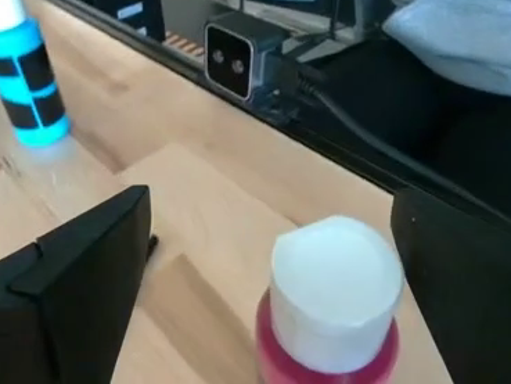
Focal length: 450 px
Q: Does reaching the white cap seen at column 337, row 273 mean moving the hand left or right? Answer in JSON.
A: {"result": "right"}
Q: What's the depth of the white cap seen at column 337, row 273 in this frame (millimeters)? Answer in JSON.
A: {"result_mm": 90}
